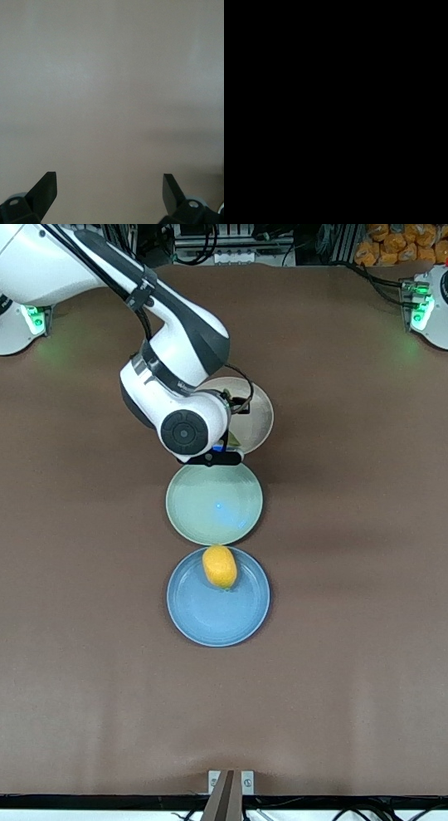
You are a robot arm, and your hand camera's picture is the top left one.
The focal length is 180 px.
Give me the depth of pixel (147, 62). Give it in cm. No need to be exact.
Approx. 56 centimeters
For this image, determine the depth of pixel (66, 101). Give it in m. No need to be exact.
Approx. 0.60 meters
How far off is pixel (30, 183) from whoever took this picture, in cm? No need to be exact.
Approx. 64 centimeters
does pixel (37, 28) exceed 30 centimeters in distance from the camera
Yes
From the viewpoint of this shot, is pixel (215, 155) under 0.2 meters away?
No
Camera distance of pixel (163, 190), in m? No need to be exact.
Approx. 0.15 meters
